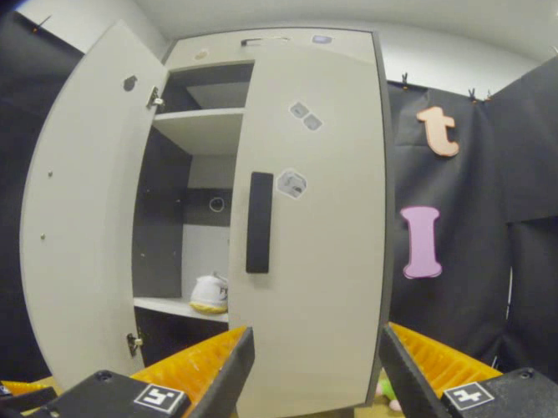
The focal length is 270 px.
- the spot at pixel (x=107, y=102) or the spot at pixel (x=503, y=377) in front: The spot at pixel (x=503, y=377).
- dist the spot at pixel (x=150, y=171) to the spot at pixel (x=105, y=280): 308 mm.
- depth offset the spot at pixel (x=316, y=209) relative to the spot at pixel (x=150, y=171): -165 mm.
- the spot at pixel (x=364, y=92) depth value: 463 mm.
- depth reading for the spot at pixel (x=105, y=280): 406 mm.
